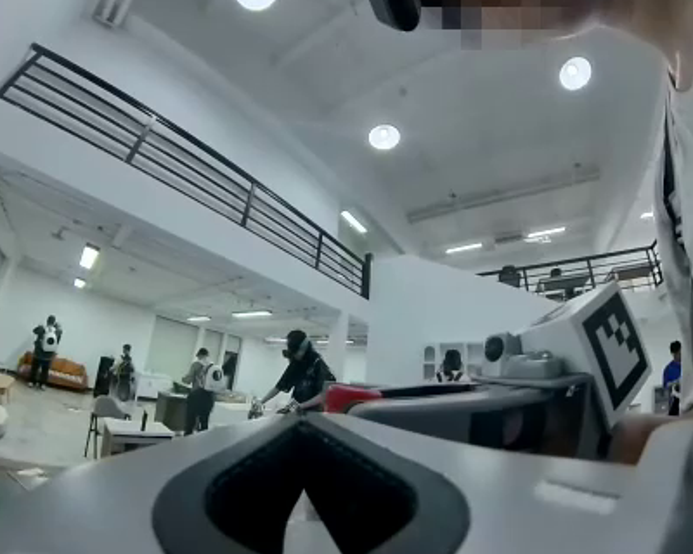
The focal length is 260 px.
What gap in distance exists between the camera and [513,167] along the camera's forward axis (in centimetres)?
544.1

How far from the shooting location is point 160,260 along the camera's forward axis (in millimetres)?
3154

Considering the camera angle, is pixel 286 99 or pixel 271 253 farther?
pixel 286 99

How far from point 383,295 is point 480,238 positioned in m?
4.711

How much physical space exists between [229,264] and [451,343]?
3.665 m

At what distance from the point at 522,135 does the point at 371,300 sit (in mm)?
4693

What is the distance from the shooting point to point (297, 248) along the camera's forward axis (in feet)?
13.419

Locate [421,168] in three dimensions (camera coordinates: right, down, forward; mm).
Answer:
(1788, -2493, 5832)

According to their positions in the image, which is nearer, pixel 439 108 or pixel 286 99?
pixel 286 99

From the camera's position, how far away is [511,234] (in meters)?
7.549

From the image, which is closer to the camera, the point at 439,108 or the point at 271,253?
the point at 271,253

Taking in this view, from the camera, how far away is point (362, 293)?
5596 mm

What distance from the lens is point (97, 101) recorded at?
1670 millimetres

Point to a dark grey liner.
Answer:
(187, 534)

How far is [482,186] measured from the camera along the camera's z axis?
610.1 cm

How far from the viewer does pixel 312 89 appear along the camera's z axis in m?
4.119

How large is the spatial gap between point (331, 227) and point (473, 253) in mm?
5596

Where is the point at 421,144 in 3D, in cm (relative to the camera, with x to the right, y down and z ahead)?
(165.8, -279.6, 523.6)
